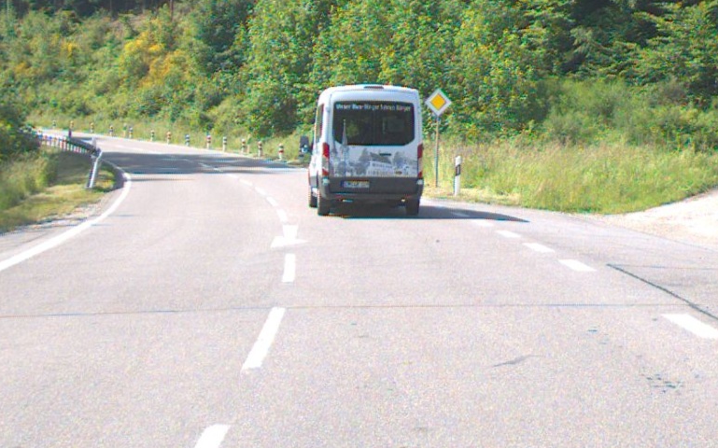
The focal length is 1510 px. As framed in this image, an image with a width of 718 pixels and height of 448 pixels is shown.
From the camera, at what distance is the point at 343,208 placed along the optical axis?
32.5 metres

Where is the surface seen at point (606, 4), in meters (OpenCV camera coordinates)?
(11.20, -9.49, 67.30)

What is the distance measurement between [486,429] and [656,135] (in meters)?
43.8

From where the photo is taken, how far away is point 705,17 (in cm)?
5957

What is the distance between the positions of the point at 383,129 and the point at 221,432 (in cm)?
2053

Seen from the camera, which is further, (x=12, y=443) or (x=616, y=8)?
(x=616, y=8)

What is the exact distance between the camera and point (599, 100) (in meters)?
54.1

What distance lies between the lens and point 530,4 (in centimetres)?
6961

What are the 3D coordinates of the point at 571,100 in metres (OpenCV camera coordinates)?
(8.08, -4.47, 56.91)

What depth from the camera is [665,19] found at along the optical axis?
2534 inches

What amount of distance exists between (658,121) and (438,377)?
42.3 metres

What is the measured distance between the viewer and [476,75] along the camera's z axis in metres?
58.8

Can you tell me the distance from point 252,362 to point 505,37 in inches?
1859

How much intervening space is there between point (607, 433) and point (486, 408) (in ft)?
3.26

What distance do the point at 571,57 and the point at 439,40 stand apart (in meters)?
6.32

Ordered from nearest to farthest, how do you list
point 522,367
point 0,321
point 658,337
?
point 522,367
point 658,337
point 0,321

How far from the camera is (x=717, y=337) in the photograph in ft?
38.2

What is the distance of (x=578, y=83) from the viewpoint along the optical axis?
65923 mm

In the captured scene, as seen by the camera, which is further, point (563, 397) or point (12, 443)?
point (563, 397)

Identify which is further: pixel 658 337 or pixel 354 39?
pixel 354 39

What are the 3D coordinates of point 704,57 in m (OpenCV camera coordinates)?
(13.64, -6.27, 58.37)

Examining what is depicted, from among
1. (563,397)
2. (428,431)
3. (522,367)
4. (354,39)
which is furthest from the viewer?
(354,39)

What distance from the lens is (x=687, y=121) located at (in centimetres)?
5123
